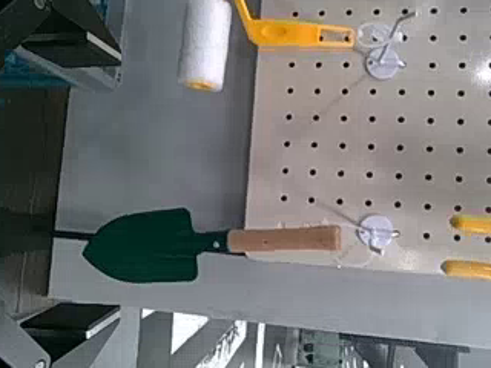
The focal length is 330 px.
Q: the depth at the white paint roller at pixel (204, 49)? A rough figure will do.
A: 291 mm
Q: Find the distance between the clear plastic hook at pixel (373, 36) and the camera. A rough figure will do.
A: 348 mm
